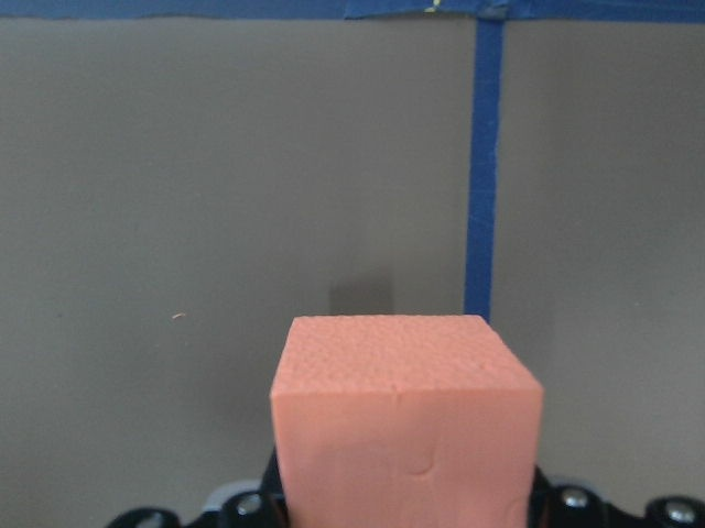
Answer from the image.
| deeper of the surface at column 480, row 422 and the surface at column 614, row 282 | The surface at column 614, row 282. |
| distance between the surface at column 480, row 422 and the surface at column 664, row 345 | 125mm. |
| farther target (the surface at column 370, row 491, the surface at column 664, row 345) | The surface at column 664, row 345. |
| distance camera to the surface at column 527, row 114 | 183mm. |
